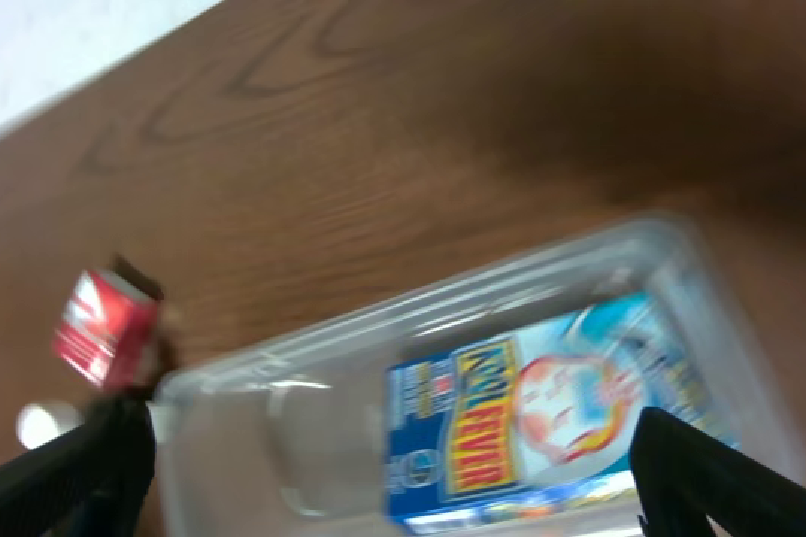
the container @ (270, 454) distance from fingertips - 0.32 m
